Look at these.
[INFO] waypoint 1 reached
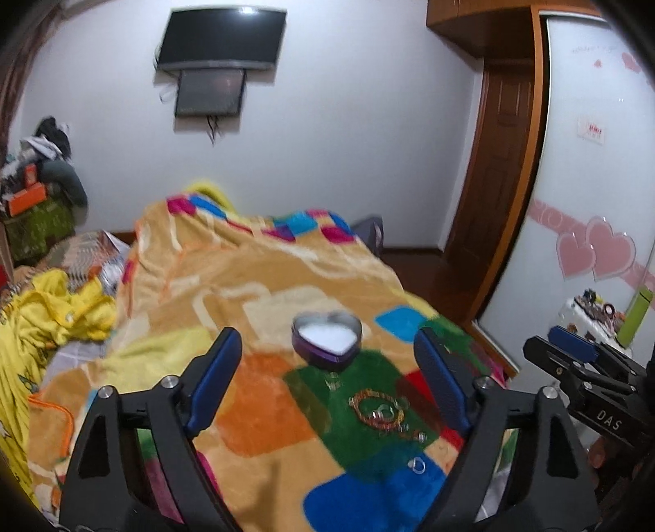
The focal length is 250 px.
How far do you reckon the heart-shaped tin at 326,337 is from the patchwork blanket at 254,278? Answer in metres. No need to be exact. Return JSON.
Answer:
{"result_m": 0.2}
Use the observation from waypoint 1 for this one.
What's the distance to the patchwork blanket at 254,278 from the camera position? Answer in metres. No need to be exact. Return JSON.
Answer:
{"result_m": 0.5}
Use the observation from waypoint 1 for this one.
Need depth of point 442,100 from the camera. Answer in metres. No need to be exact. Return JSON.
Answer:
{"result_m": 1.6}
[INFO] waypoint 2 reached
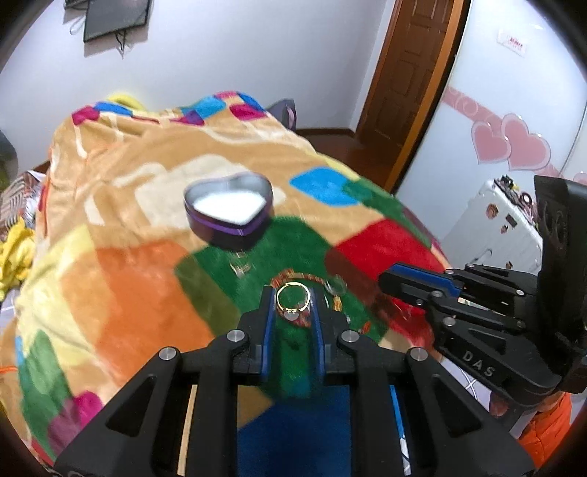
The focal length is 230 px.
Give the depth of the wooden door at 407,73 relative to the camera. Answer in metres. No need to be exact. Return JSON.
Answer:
{"result_m": 1.3}
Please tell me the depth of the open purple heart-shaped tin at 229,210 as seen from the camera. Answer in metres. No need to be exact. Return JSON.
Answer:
{"result_m": 0.2}
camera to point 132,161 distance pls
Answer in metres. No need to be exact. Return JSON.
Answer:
{"result_m": 0.3}
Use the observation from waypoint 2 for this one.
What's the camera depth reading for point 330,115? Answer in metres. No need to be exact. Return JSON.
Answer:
{"result_m": 1.9}
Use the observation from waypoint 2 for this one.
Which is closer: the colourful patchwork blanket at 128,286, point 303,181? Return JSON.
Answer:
{"result": "colourful patchwork blanket at 128,286"}
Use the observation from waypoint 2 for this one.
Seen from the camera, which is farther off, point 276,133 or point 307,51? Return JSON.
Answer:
{"result": "point 307,51"}
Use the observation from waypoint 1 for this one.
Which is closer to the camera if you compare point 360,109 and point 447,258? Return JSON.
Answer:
{"result": "point 360,109"}
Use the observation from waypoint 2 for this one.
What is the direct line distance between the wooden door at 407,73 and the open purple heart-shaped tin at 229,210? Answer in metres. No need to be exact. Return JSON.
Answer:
{"result_m": 2.0}
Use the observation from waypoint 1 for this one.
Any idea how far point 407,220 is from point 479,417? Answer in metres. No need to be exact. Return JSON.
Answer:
{"result_m": 2.1}
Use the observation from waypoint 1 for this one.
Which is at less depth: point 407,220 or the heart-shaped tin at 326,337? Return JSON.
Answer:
{"result": "heart-shaped tin at 326,337"}
